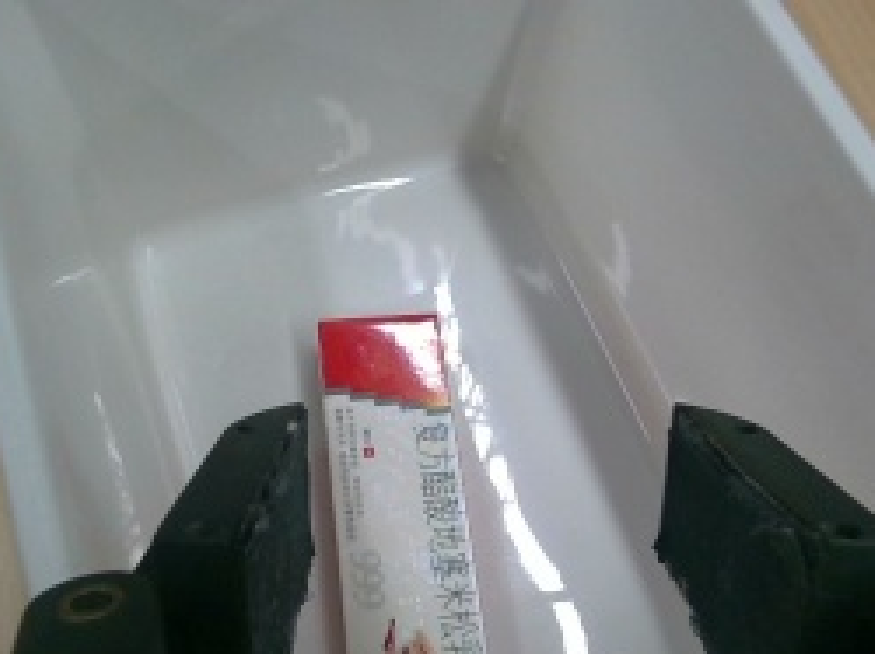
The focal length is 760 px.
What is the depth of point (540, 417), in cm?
26.9
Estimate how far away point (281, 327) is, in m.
0.27
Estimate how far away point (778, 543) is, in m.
0.07
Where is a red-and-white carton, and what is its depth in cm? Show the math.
Pixel: (411, 540)
Edge pixels: (340, 560), (472, 546)
Apparent span = √((472 − 340)² + (560 − 546)²) = 133 px
True span ≈ 4.0 cm
Depth = focal length × true span ÷ apparent span = 760 × 4.0 ÷ 133 = 22.9 cm
